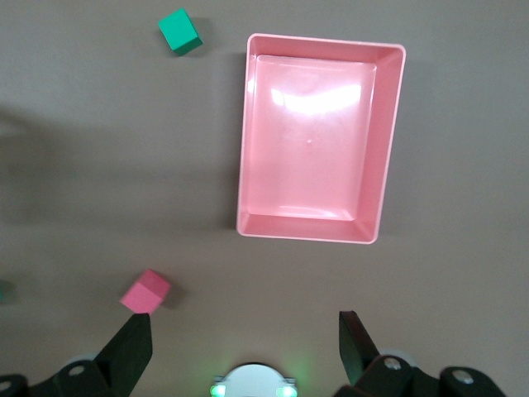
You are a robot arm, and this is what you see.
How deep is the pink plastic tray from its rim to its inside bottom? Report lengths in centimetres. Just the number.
9

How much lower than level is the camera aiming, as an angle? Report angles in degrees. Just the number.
76

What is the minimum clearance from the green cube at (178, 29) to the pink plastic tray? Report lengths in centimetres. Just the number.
8

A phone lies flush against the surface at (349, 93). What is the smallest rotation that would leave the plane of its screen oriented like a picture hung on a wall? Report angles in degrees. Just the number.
89

